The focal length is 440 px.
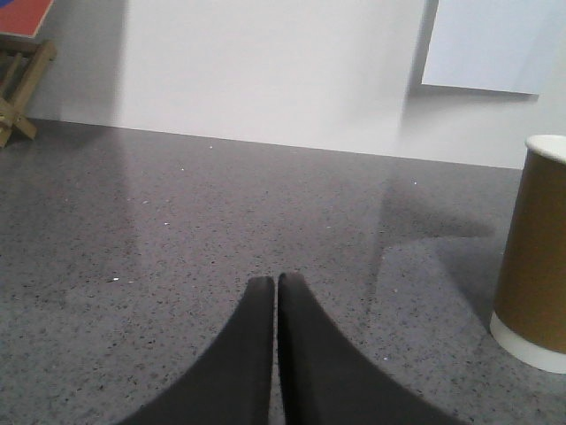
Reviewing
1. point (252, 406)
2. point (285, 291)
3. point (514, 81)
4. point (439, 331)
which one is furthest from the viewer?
point (514, 81)

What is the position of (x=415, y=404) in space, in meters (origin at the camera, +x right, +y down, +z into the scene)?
(0.021, 0.030, 0.063)

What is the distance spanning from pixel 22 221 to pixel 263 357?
0.375 metres

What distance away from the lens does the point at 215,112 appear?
681 millimetres

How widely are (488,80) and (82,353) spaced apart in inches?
23.63

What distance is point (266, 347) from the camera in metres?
0.081

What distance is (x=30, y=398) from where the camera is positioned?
0.219 m

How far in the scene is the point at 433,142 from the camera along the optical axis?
67.5cm

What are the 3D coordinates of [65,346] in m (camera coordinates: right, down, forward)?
(-0.117, 0.088, 0.253)

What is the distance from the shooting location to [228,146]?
653mm

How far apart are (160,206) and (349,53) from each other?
0.369 metres

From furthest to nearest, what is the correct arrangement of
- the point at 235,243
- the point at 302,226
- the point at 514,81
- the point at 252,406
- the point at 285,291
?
the point at 514,81 → the point at 302,226 → the point at 235,243 → the point at 285,291 → the point at 252,406

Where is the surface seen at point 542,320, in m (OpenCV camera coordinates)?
(0.164, 0.076, 0.263)

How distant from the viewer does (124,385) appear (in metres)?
0.232

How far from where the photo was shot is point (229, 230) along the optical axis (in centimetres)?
40.5

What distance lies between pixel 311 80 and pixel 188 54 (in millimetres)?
187

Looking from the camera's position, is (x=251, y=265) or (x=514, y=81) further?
(x=514, y=81)

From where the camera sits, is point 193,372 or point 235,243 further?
point 235,243

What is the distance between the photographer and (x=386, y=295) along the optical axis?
33.3cm

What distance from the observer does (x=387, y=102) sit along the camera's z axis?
65.6 cm

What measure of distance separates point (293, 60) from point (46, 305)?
484mm

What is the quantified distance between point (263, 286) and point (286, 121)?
58.9 cm

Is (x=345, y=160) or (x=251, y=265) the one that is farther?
(x=345, y=160)
